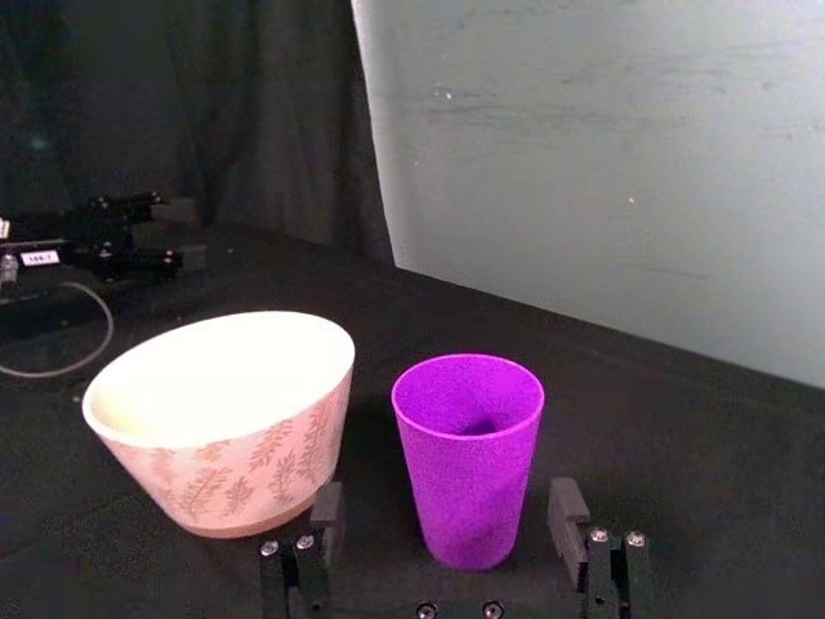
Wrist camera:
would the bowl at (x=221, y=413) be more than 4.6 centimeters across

Yes.

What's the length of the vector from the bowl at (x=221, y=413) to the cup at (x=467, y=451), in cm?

19.2

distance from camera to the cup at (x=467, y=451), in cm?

19.2

